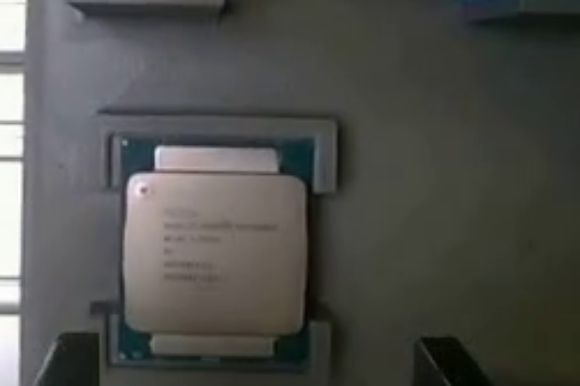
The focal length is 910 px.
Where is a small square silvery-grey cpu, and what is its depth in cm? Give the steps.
Position in the image: (216, 241)
Edges: (123, 254), (306, 254)
Span in pixels = 306 - 123 = 183 px
Real span ≈ 4.2 cm
Depth = focal length * real span / span in pixels = 910 * 4.2 / 183 = 20.9 cm
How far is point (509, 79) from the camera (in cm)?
22.1
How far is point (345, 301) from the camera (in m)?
0.223
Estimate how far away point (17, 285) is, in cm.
23.1
